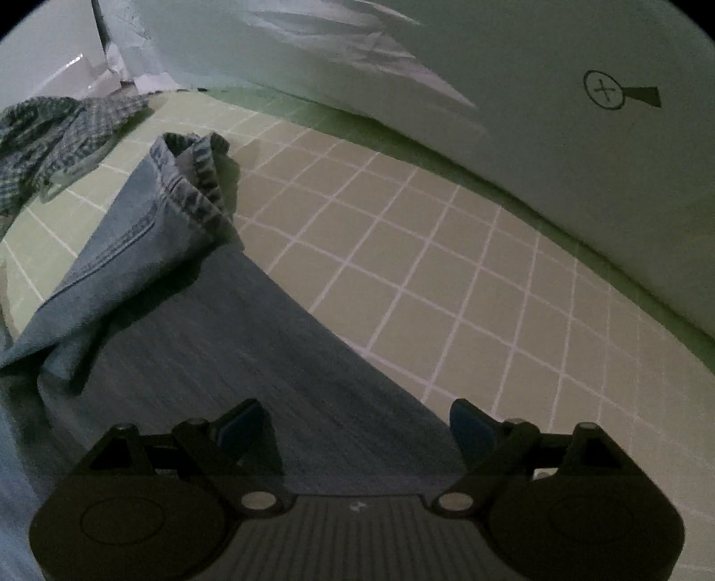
- farther object (the surface at x=178, y=316 | the surface at x=336, y=265): The surface at x=336, y=265.
- the surface at x=612, y=384 depth from viewpoint: 0.18 metres.
- the surface at x=536, y=325 depth from viewpoint: 0.20 metres.
- the surface at x=390, y=157 camera distance: 0.27 metres.
